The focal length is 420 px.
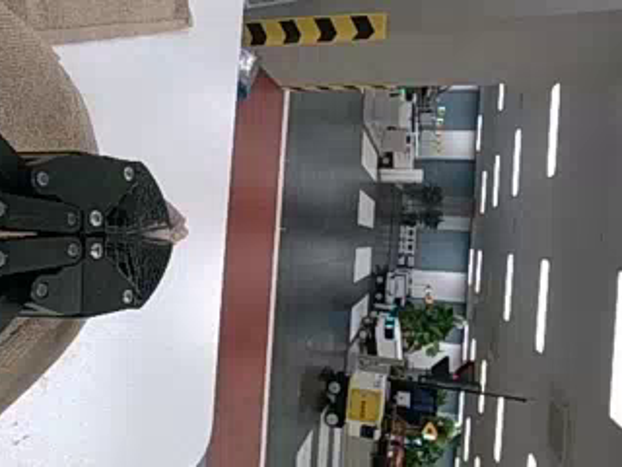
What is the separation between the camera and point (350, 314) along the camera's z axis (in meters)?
6.547

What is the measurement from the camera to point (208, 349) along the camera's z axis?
1.708ft

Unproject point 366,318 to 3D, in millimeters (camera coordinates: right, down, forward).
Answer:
(1053, 1608, 8038)

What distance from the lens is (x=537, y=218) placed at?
640.1 centimetres

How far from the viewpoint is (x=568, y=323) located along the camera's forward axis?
4.781 metres

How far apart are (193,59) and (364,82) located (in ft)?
8.070

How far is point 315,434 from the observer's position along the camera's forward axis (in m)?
4.705

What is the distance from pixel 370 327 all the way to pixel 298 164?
4.798 meters

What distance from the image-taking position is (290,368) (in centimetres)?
372.7

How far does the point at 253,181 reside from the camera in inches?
107.02

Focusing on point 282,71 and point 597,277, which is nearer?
point 282,71

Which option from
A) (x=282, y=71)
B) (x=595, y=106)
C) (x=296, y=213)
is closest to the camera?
(x=282, y=71)

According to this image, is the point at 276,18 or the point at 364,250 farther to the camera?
the point at 364,250

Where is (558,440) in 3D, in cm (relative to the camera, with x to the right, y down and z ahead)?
(279.3, 233.5, 471.9)

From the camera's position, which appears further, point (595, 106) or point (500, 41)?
point (595, 106)

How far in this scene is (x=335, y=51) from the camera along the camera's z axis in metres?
2.294

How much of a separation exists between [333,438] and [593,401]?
3103mm

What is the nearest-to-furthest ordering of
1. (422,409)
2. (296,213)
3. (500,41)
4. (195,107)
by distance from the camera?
1. (195,107)
2. (500,41)
3. (296,213)
4. (422,409)

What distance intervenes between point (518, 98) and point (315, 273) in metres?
6.423

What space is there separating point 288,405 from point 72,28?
3790mm

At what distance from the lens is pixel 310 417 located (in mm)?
4477

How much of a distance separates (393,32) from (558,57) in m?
0.907

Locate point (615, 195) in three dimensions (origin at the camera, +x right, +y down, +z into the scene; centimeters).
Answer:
(275.8, -34.4, 378.8)
